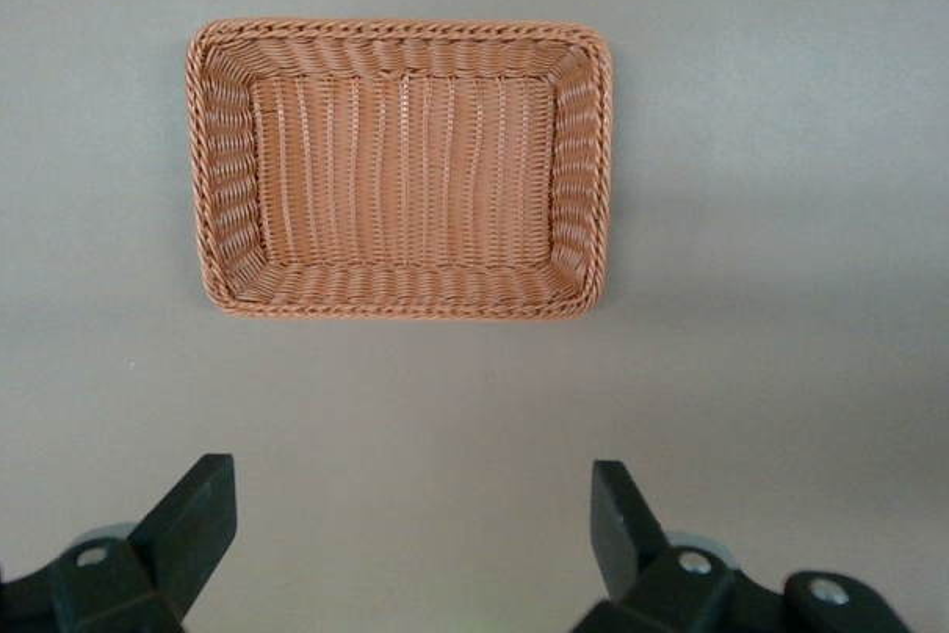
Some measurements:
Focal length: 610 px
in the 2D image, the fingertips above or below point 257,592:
Above.
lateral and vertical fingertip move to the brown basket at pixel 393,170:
Left by 4.5 centimetres, up by 11.3 centimetres.
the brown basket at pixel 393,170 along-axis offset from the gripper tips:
40.7 centimetres.
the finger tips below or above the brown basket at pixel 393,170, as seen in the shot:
Below.
